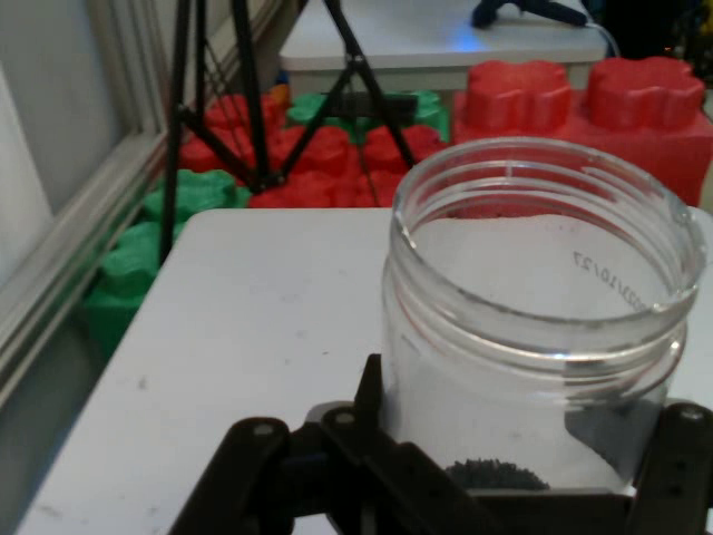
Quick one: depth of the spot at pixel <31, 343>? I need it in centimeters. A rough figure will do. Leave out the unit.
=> 71
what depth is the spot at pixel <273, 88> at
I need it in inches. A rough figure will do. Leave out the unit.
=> 65
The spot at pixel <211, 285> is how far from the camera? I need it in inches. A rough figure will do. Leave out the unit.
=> 28
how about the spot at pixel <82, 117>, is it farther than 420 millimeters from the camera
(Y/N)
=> Y
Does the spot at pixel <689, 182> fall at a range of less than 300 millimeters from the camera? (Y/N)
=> N
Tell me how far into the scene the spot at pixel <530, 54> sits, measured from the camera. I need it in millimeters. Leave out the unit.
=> 1249
